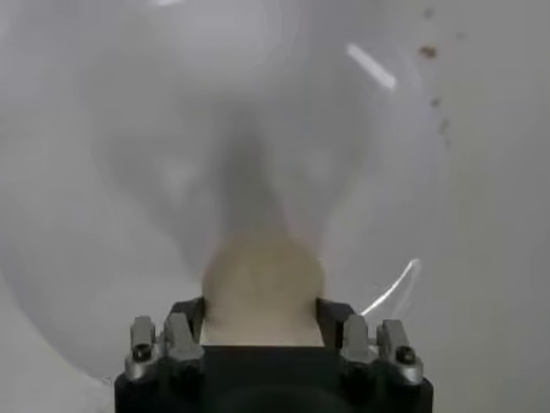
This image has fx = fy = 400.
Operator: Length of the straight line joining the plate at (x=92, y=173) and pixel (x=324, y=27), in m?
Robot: Approx. 0.192 metres.
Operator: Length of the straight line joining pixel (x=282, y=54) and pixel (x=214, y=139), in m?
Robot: Approx. 0.078 metres.
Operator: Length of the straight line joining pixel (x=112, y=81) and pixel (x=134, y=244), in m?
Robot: Approx. 0.110 metres.
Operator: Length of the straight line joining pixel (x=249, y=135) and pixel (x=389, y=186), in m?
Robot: Approx. 0.112 metres.
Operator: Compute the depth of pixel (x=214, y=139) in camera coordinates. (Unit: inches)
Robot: Approx. 11.1 inches.
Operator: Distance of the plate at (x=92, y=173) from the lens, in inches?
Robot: Approx. 10.2 inches.
